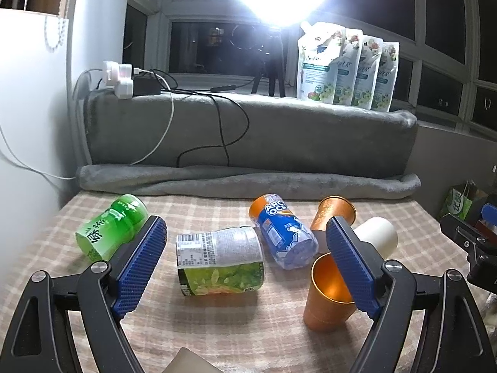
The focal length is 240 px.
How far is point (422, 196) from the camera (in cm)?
59.8
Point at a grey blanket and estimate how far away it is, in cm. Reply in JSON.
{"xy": [120, 179], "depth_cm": 43.7}
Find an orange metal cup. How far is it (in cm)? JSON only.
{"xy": [330, 305], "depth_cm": 17.6}
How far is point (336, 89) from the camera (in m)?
0.591
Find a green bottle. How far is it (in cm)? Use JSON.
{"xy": [113, 227], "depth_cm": 28.0}
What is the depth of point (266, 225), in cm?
33.8
